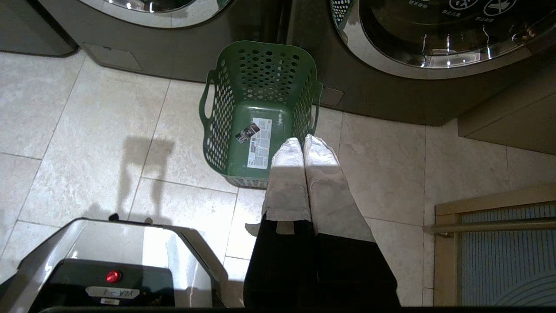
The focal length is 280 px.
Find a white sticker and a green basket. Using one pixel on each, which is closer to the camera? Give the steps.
White sticker: at (259, 144), depth ≈ 104.4 cm
Green basket: at (263, 76), depth ≈ 93.0 cm
Depths: 93.0 < 104.4
Answer: green basket
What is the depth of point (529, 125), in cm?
92.8
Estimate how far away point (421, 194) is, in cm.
104.0
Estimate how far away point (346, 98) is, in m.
1.004
